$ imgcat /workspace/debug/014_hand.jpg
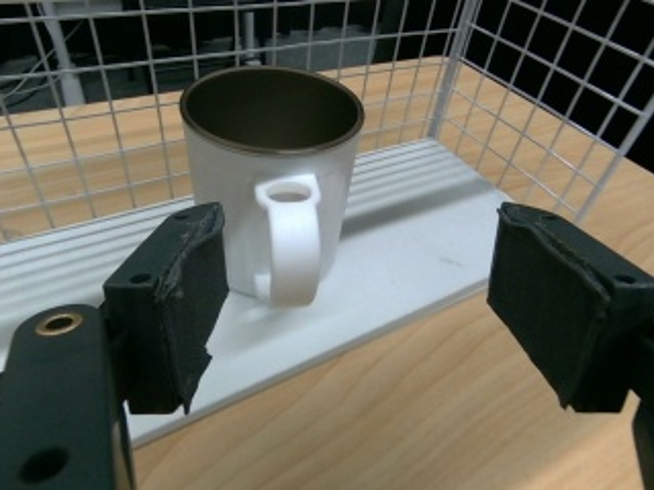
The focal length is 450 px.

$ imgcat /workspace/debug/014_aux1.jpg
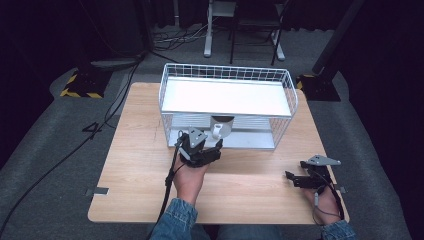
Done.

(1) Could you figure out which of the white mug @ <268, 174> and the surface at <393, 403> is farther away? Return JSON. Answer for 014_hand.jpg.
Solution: {"estimate": "surface at <393, 403>"}
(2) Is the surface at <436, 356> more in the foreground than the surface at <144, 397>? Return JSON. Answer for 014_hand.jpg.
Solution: {"estimate": false}
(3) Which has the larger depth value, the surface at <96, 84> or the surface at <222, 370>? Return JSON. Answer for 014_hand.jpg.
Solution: {"estimate": "surface at <96, 84>"}
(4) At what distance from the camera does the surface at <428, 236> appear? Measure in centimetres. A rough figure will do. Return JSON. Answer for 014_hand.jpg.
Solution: {"estimate_cm": 31}
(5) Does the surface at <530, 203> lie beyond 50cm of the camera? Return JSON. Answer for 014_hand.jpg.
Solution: {"estimate": false}
